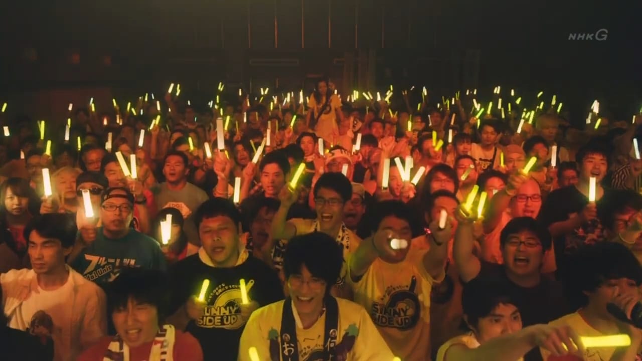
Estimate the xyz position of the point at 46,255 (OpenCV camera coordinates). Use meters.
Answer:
(-1.20, 0.33, 3.05)

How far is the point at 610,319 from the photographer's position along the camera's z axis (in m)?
2.59

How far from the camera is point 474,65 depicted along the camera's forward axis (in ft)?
51.3

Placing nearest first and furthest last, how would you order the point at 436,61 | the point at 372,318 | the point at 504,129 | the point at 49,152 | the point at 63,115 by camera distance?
the point at 372,318 → the point at 49,152 → the point at 504,129 → the point at 63,115 → the point at 436,61

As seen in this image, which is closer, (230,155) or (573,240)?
(573,240)

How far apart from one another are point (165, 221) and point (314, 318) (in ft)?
3.97

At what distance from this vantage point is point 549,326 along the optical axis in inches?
79.9

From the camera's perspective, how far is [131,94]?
15.0 metres

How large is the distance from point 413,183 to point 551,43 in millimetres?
10753

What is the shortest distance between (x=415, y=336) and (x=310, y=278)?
77 centimetres

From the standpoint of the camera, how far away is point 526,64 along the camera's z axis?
48.5 ft

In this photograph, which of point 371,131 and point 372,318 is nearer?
point 372,318

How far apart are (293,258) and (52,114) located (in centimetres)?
1035

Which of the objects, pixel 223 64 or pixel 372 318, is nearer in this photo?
pixel 372 318

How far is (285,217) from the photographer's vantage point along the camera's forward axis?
3713 millimetres

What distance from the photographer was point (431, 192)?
4.39 metres

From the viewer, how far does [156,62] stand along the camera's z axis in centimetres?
1599

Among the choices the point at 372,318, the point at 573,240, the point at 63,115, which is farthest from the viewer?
the point at 63,115

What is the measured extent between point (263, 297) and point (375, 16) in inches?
549

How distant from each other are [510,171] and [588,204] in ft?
4.41

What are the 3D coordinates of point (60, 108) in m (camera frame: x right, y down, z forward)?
(-4.53, -1.25, 12.17)

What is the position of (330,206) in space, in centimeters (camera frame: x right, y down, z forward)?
(5, 14, 364)

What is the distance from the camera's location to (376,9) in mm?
16172
